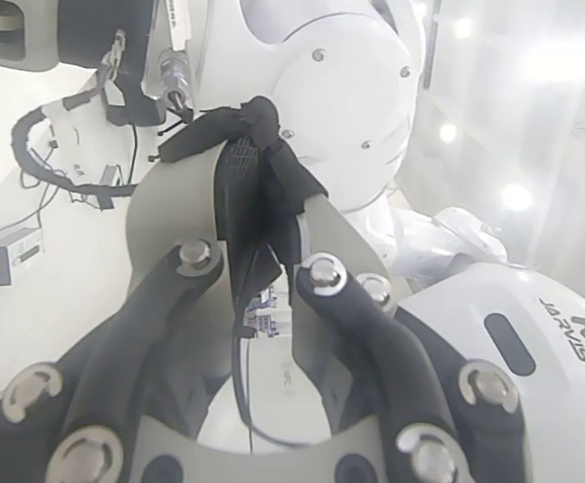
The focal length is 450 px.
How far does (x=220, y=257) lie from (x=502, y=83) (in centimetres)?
524.8

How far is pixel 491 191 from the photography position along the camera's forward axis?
4.853 meters

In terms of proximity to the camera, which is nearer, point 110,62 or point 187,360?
point 187,360

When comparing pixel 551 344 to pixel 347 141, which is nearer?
pixel 347 141

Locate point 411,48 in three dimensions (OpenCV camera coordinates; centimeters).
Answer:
(6.0, -9.9, 21.6)

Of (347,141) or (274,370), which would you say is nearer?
(347,141)

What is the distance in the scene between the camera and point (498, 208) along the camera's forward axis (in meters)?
4.812

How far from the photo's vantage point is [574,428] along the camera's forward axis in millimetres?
438

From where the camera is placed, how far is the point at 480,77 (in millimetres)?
4810

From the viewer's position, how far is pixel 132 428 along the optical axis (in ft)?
0.233

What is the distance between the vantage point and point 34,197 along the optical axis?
5.902 ft

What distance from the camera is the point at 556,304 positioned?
50.9cm

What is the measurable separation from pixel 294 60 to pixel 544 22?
490.2 centimetres

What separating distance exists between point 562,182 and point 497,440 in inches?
184.98

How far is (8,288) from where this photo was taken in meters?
1.629

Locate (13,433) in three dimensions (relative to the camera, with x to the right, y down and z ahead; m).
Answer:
(-0.042, 0.027, 0.072)

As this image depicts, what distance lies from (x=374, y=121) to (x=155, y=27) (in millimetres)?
114

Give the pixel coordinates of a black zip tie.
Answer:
(240,335)
